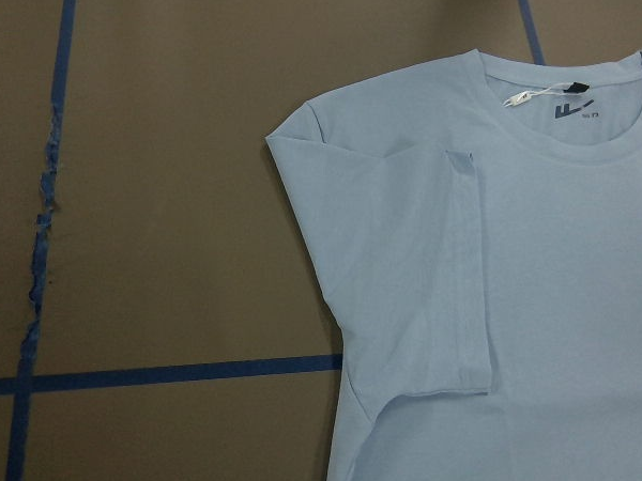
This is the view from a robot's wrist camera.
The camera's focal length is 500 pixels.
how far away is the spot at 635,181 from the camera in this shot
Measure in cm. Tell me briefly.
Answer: The camera is 40.8 centimetres from the spot at 635,181.
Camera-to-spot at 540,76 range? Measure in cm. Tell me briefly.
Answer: 43.4 centimetres.
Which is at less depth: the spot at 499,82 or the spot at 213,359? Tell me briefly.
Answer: The spot at 213,359 is the nearer one.
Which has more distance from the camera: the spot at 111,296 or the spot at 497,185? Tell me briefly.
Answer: It would be the spot at 497,185.
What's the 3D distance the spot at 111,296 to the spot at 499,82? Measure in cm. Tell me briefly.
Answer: 35.3 centimetres
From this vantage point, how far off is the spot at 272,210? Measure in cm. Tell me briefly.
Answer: Approximately 36.5 centimetres.
